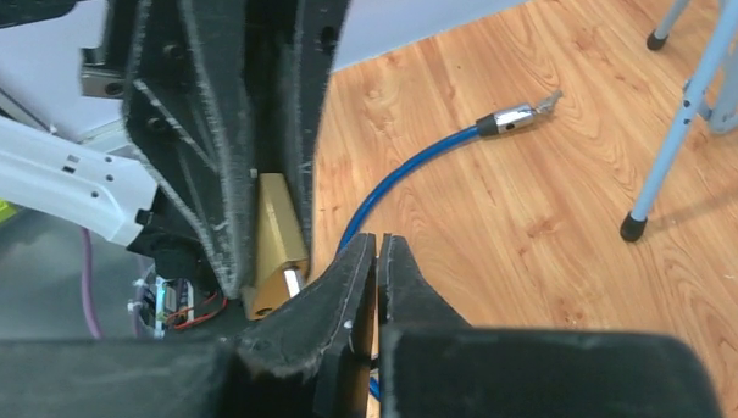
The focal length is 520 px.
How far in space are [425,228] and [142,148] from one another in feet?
1.26

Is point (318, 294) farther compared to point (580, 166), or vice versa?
point (580, 166)

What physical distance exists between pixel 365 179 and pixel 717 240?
13.81 inches

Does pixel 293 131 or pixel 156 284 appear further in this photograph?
pixel 156 284

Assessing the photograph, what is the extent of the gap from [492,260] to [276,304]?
0.37m

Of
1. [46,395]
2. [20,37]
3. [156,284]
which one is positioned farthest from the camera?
[20,37]

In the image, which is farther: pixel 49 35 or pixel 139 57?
pixel 49 35

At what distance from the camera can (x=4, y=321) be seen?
637 millimetres

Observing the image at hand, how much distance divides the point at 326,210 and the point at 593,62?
353 mm

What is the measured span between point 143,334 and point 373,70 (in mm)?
415

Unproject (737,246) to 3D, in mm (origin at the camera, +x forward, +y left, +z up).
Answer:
(440, -322, -33)

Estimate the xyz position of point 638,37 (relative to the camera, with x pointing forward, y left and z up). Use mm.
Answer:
(588, -317, 202)

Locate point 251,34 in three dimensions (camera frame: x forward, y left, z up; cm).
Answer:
(17.1, 3.8, 5.7)

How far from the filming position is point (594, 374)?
1.25 inches

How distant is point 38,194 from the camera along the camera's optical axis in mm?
415

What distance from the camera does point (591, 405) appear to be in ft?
0.10

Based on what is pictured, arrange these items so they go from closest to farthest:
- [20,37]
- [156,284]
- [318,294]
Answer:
[318,294] < [156,284] < [20,37]

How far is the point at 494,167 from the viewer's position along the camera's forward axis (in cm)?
55.4

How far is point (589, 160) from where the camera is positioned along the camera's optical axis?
526mm

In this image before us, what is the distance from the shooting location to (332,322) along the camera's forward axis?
0.280ft

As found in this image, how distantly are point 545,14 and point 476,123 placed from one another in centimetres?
20.5

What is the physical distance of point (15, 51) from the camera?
0.66 meters

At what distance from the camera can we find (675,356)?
33 millimetres
